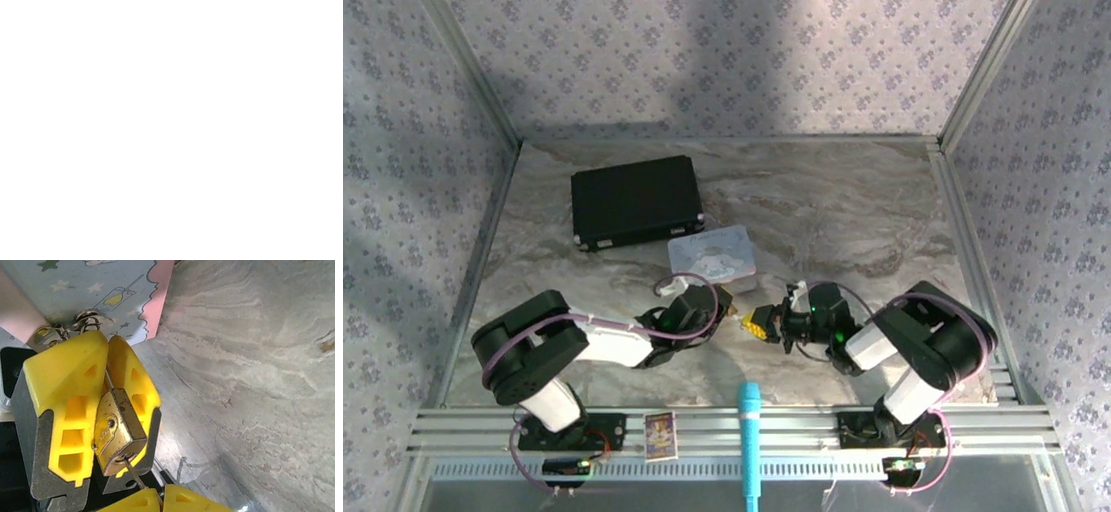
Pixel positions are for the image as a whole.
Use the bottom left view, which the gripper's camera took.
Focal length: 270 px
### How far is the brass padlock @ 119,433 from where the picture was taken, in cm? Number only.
9

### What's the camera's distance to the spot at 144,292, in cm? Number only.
13

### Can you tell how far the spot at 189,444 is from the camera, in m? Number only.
0.25

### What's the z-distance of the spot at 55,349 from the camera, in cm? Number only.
10

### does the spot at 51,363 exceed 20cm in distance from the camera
no

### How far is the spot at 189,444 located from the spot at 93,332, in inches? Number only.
7

